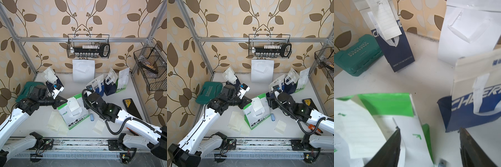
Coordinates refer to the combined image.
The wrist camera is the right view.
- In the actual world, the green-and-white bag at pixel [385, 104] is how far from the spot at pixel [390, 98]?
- 1.2 cm
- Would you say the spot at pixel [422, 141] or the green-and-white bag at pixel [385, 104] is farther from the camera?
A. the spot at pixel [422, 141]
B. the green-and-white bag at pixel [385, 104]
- A
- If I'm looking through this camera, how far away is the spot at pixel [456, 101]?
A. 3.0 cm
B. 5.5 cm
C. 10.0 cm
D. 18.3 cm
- D
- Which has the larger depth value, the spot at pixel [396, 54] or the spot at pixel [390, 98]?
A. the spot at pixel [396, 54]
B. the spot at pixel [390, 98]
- A
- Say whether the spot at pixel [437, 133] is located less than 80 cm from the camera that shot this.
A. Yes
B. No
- A
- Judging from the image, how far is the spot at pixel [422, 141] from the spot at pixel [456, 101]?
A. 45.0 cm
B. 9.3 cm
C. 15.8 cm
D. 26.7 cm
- B
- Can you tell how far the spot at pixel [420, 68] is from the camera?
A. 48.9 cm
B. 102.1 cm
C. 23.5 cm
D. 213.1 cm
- A
